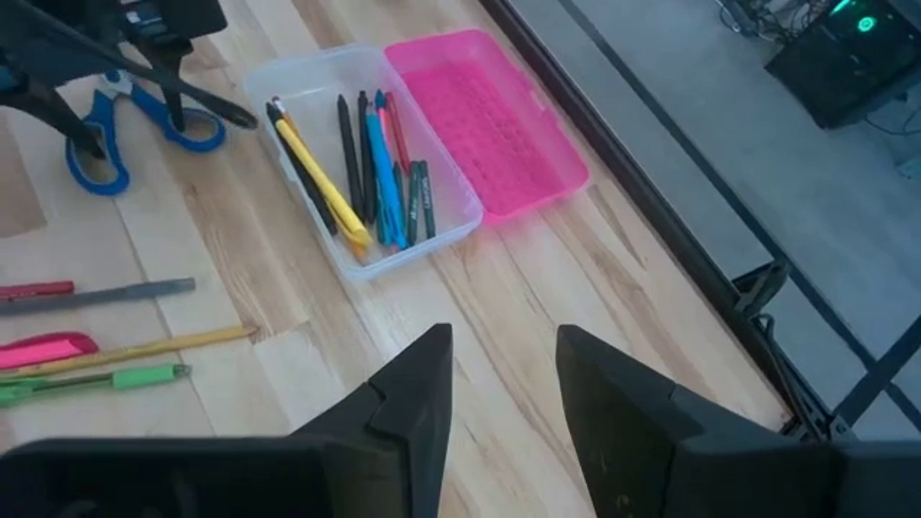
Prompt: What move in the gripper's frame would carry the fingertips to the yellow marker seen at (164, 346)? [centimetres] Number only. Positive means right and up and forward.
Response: [-21.6, -11.2, 18.6]

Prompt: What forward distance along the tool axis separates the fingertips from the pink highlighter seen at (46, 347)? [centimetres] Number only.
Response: 16.2

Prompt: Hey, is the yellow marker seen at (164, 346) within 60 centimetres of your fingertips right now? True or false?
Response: True

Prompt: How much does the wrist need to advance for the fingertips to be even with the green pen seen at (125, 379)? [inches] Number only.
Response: 6.4

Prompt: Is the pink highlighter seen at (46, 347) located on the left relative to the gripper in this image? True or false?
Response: True

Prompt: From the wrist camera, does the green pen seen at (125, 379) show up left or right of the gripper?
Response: left

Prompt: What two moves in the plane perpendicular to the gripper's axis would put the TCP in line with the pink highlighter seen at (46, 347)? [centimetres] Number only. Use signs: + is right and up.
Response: [-27.5, -10.0]

